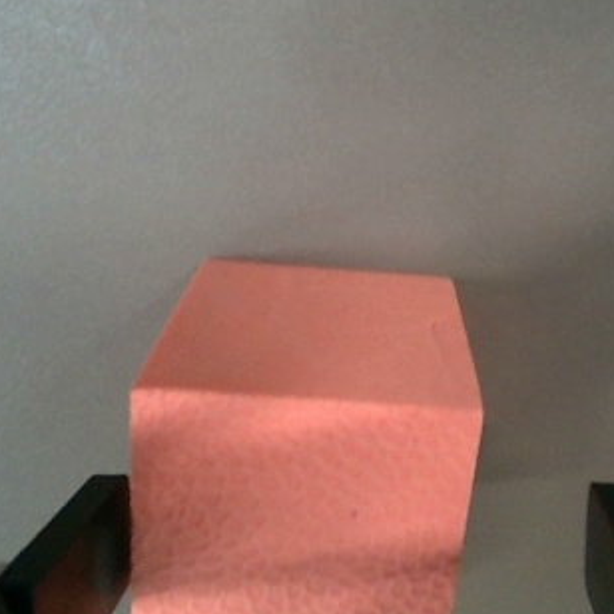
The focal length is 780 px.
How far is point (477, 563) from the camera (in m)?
0.212
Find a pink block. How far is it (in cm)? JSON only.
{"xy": [307, 407], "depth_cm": 12.8}
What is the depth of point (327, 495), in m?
0.133
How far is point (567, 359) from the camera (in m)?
0.196
